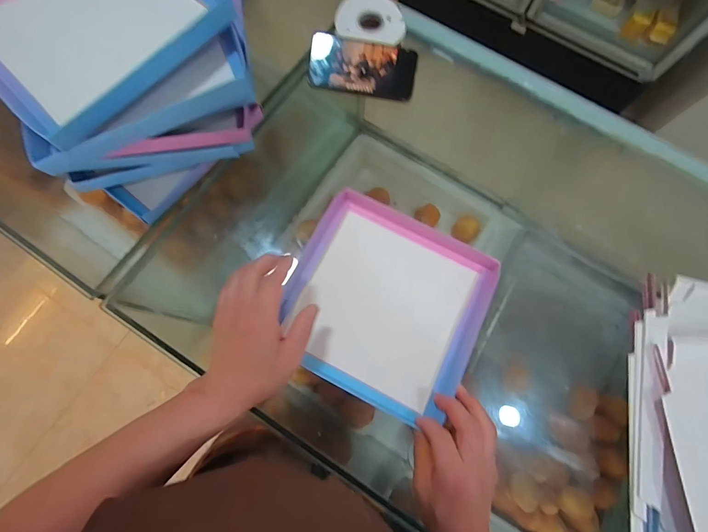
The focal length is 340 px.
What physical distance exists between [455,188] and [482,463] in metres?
0.677

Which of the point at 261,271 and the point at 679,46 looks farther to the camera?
the point at 679,46

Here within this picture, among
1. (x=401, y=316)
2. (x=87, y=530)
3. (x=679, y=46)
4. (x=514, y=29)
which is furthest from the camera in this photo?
(x=514, y=29)

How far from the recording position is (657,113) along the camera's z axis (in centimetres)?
148.2

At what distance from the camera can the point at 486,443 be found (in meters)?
0.348

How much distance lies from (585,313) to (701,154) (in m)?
1.272

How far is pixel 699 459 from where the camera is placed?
595 mm

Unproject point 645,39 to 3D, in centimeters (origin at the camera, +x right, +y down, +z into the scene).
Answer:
(114.2, -88.6, 133.2)

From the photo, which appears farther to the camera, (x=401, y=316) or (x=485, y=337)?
(x=485, y=337)

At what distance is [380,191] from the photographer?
0.813 meters

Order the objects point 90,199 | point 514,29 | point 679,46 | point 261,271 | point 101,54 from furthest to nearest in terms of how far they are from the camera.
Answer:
point 514,29 → point 679,46 → point 90,199 → point 101,54 → point 261,271

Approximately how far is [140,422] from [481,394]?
0.656 metres

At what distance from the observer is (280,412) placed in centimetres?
61.1

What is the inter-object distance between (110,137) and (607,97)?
5.990 feet

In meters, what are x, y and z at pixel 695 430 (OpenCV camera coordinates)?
(0.602, 0.288, 0.599)

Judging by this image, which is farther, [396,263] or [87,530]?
[396,263]

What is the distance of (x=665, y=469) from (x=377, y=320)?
1.168ft

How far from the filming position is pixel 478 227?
30.62 inches

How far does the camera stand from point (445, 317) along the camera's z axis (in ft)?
1.395

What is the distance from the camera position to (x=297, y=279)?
43.2 centimetres

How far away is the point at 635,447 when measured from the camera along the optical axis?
37.7 centimetres

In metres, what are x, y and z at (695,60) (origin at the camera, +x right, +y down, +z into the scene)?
(1.311, -0.787, 1.305)

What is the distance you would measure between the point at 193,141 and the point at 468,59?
46.1cm
